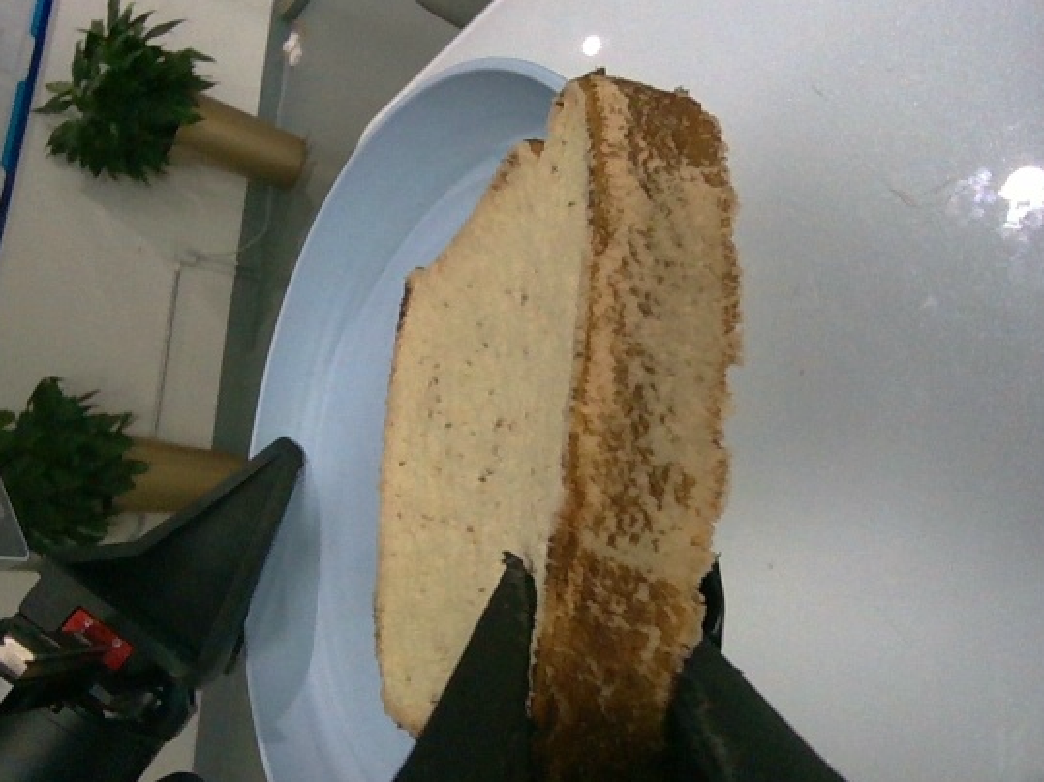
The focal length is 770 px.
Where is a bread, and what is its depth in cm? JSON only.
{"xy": [576, 391], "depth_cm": 7.6}
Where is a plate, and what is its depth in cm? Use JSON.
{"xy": [320, 391], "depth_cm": 26.9}
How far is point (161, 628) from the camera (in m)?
0.23
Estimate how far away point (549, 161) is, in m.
0.11
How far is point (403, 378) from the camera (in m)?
0.19
